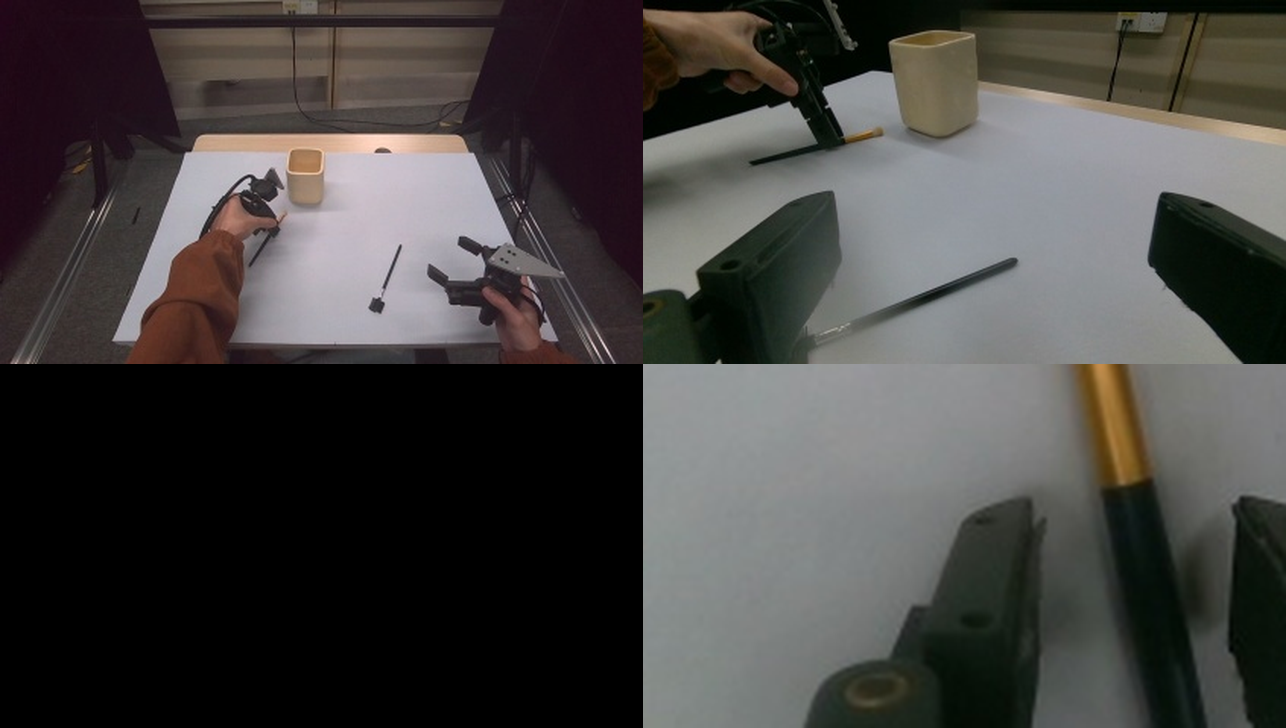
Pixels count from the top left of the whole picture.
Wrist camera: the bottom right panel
Q: If I drew a straight line from the spot at pixel [795, 672] to the gold-banded brush near [1116, 422], how long would it be?
A: Looks like 0.06 m.
Q: Camera distance of the spot at pixel [1145, 433]?
A: The camera is 0.10 m from the spot at pixel [1145, 433].
Q: In this photo, does the spot at pixel [795, 672] lie less than 0.08 m from the point the shot was taken from?
A: No.
